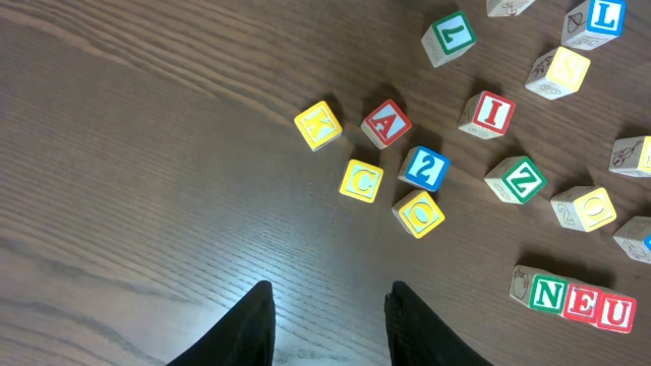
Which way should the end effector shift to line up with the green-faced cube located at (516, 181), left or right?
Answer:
Confirmed: right.
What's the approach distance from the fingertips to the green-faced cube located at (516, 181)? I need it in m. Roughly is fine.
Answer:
Roughly 0.18 meters.
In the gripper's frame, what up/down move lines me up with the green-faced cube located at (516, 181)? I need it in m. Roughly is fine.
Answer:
You'd move 0.05 meters down.
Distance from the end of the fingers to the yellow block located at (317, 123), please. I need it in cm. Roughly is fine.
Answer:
About 19 centimeters.
